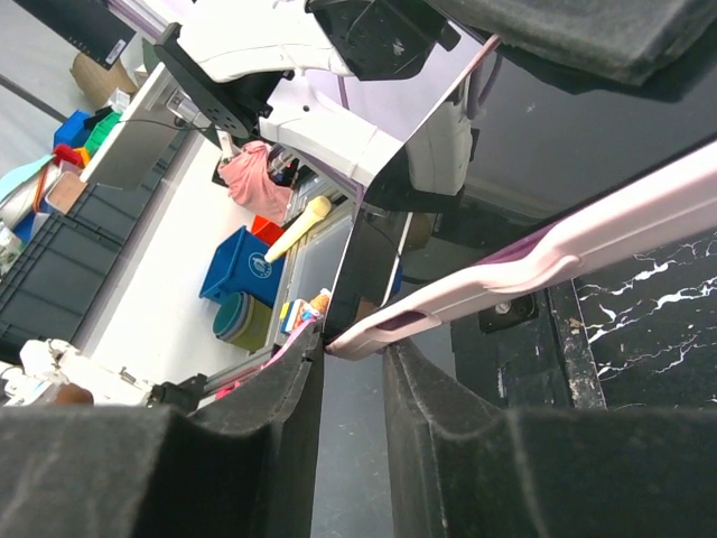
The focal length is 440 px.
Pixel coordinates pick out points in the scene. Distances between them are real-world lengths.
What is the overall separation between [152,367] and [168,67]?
2.064 meters

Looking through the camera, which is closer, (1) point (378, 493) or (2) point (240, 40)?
(2) point (240, 40)

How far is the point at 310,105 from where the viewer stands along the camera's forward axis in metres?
0.436

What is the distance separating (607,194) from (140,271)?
2529mm

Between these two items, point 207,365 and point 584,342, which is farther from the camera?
point 207,365

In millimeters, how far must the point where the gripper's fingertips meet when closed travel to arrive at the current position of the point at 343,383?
535

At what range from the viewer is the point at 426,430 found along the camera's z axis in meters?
0.063

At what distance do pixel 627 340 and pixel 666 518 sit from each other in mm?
425

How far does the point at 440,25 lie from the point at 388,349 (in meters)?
0.178

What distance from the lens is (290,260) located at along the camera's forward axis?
103.3cm

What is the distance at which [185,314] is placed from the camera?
238.5 cm

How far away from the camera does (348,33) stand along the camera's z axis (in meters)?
0.245

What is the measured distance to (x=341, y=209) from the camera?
97.6 centimetres

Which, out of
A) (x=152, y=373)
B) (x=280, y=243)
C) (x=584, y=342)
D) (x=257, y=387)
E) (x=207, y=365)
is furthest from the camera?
(x=207, y=365)

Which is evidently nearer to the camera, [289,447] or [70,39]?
[289,447]

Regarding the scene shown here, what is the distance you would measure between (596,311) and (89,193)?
244.8cm

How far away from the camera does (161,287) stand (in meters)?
2.352

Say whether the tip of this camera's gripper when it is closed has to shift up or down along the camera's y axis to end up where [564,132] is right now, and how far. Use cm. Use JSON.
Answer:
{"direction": "up", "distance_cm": 4.4}

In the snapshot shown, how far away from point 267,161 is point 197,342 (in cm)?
135.2

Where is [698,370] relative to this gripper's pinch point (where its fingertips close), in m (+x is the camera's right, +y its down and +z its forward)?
(0.268, 0.056, 0.191)

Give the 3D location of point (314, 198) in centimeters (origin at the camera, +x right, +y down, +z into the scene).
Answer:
(-10.2, -17.0, 100.4)

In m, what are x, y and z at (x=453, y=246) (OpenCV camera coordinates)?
(0.021, -0.006, 0.101)

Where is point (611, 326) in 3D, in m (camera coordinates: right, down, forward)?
(0.236, 0.050, 0.408)

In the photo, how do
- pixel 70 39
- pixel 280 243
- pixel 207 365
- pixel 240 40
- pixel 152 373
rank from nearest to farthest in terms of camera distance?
pixel 240 40 < pixel 70 39 < pixel 280 243 < pixel 152 373 < pixel 207 365

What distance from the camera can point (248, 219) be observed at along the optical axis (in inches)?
115.02

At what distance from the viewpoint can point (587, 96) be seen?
0.232 ft

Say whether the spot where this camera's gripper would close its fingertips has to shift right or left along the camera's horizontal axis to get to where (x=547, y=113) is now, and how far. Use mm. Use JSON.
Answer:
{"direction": "right", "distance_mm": 36}
